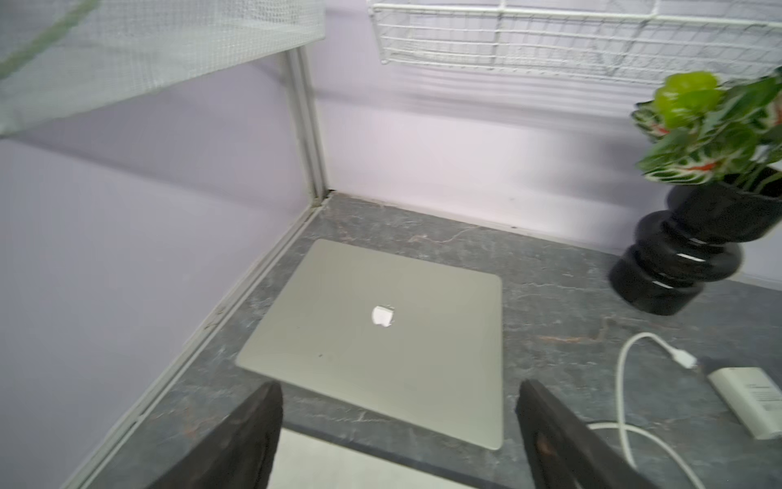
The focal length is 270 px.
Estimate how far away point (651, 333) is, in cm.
35.9
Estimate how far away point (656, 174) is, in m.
0.278
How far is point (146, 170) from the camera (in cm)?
30.4
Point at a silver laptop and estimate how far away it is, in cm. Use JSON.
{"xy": [378, 330], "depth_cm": 35.2}
